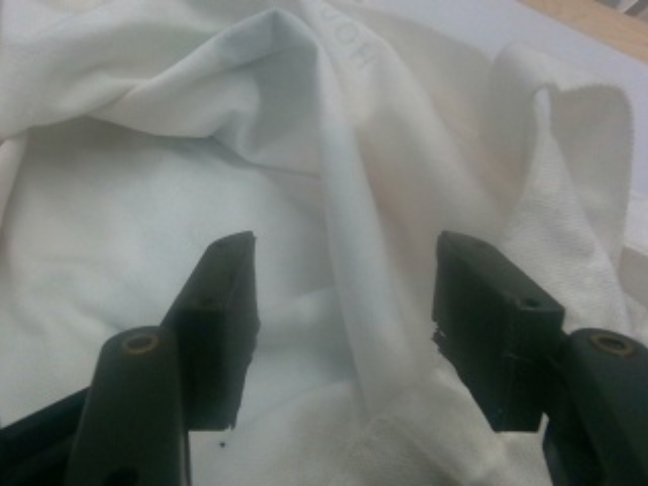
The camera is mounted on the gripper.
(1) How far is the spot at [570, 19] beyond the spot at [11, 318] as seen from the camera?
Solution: 19.9cm
